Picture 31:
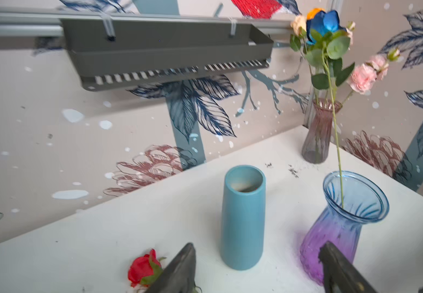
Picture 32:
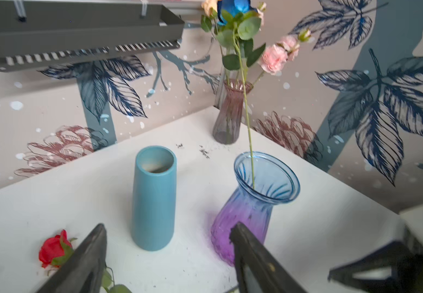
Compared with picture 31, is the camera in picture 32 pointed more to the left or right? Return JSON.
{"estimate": "right"}
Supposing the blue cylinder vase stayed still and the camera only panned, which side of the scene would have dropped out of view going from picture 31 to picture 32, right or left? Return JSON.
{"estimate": "left"}
